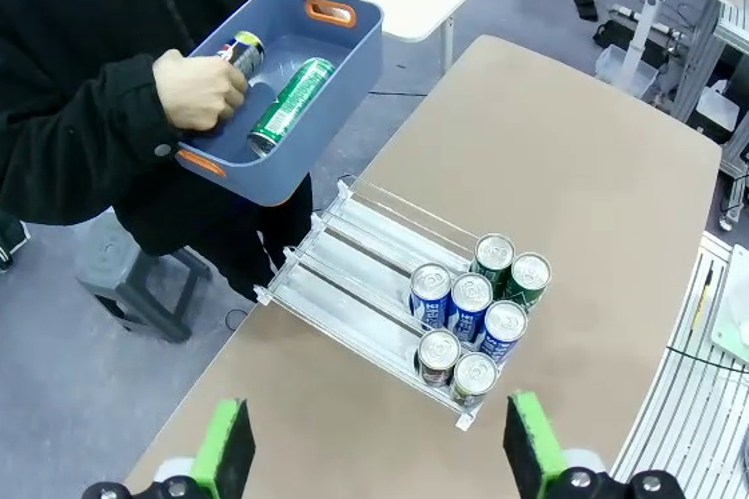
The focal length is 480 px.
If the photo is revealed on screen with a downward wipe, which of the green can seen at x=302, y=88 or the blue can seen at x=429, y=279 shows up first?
The green can.
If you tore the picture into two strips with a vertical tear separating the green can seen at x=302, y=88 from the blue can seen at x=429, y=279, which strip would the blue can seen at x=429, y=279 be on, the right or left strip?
Right.
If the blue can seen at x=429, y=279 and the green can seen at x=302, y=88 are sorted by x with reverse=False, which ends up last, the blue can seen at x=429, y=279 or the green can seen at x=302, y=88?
The blue can.
